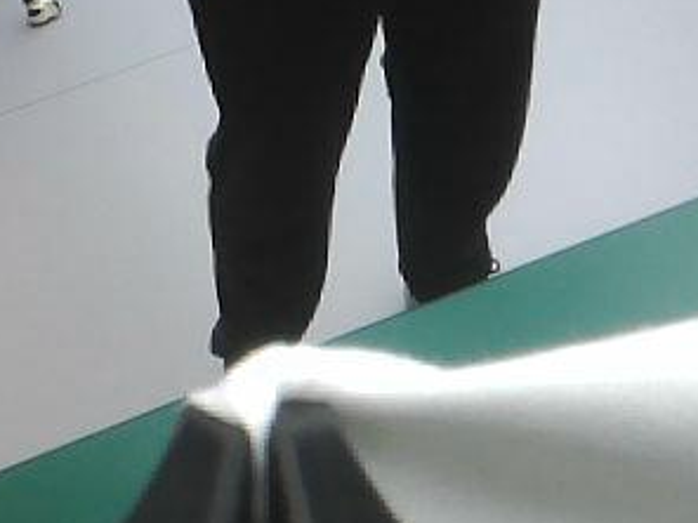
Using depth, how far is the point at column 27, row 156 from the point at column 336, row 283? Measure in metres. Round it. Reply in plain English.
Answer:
My estimate is 0.7 m.
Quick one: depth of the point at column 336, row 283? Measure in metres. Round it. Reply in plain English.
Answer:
Somewhere near 1.8 m.
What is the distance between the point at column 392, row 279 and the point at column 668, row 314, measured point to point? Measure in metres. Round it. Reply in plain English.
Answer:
The distance is about 1.1 m.
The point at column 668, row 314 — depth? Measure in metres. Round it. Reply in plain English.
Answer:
Maybe 0.7 m.
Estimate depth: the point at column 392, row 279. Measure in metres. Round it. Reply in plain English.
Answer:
Around 1.8 m.
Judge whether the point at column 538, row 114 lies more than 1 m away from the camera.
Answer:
Yes
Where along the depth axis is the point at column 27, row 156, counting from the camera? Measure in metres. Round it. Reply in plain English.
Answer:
Somewhere near 2.2 m.
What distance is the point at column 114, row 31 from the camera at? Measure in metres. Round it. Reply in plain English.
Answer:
About 2.5 m from the camera.
